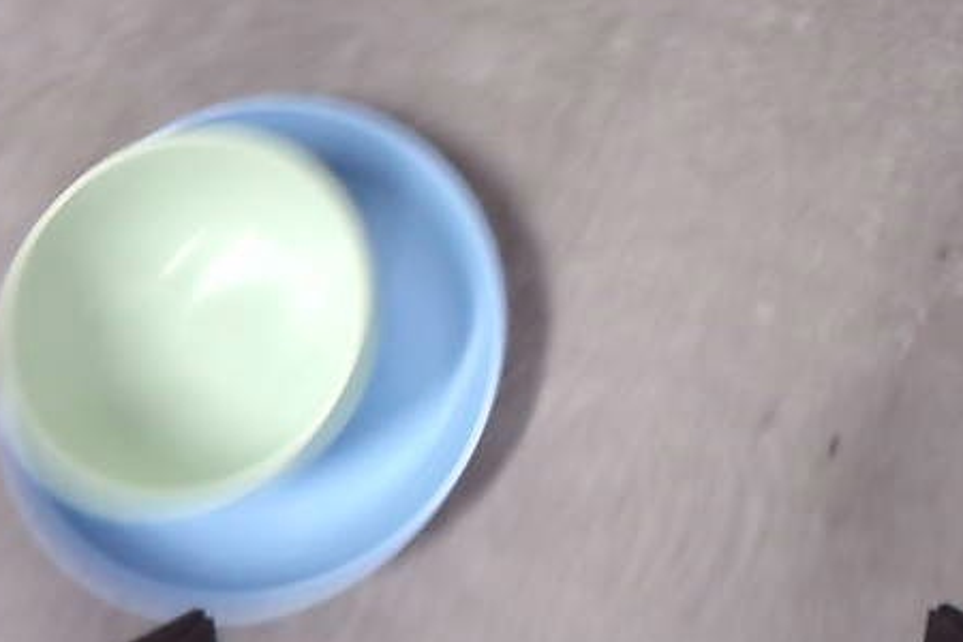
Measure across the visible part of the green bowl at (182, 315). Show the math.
True size: about 13.3 cm
Opposite edges: (147, 139), (212, 503)
Apparent size = sqrt((212 - 147)^2 + (503 - 139)^2) = 370 px
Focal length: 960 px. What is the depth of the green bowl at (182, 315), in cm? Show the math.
Depth = focal length * true size / apparent size = 960 * 13.3 / 370 = 34.5 cm
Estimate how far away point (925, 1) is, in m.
0.371
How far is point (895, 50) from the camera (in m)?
0.368
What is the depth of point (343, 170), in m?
0.381
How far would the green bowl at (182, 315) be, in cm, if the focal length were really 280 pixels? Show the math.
Depth = focal length * true size / apparent size = 280 * 13.3 / 370 = 10.1 cm
